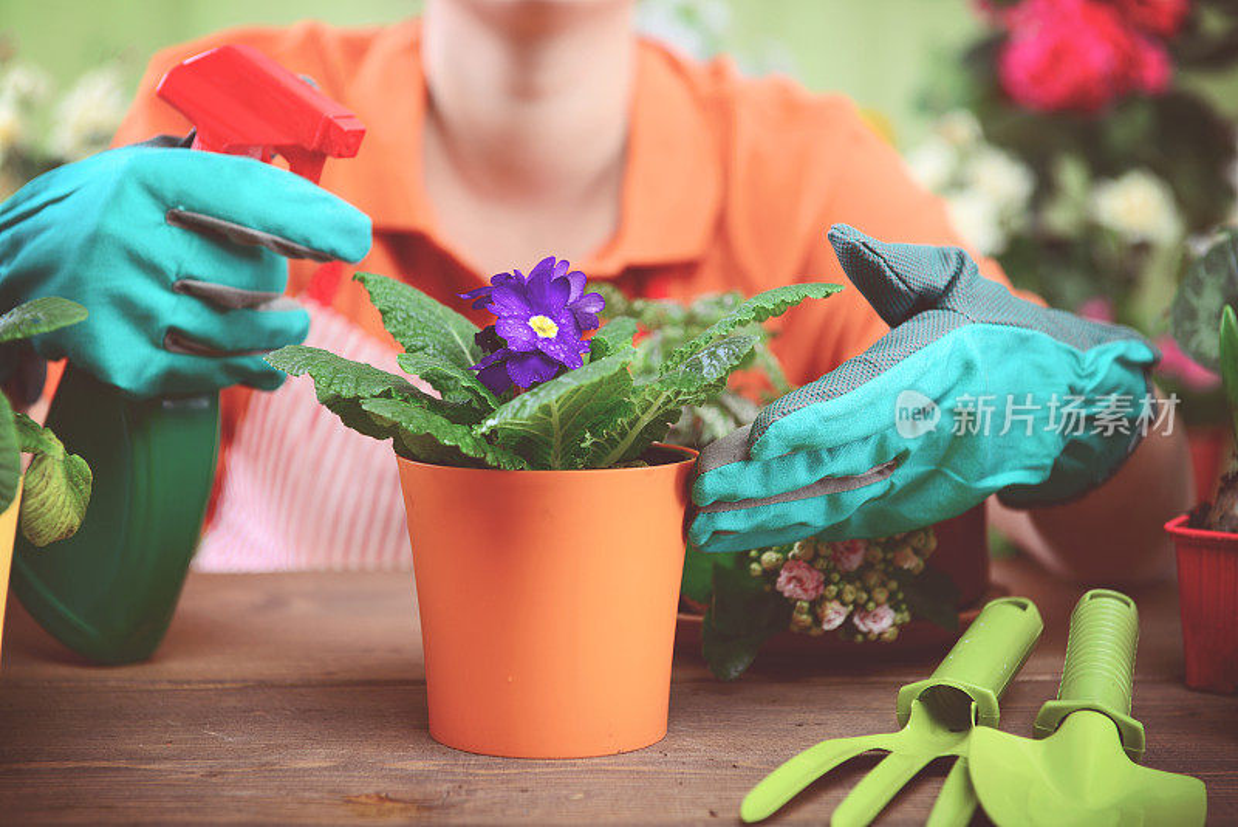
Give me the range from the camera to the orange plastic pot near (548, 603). Around 0.557 metres
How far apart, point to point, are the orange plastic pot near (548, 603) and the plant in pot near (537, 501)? Around 0.036 metres
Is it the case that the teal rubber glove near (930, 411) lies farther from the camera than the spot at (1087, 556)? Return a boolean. False
